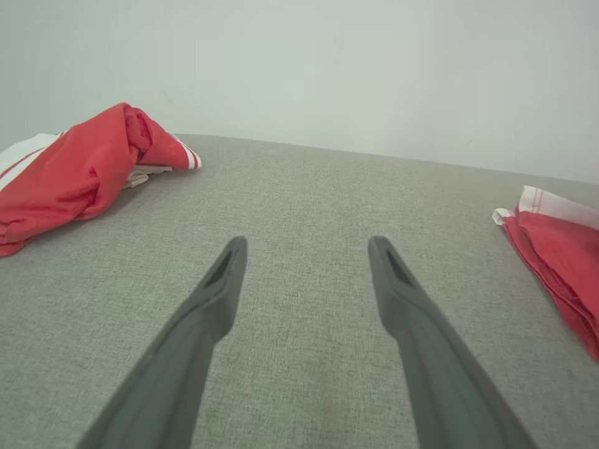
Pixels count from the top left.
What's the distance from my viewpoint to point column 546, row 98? 53.0 centimetres
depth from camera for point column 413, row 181 36.9 centimetres
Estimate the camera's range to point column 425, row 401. 6.2 centimetres
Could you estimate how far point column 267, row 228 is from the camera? 27.2 centimetres
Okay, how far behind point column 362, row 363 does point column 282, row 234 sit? 8.6 centimetres
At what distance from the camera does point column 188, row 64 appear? 56.9 centimetres
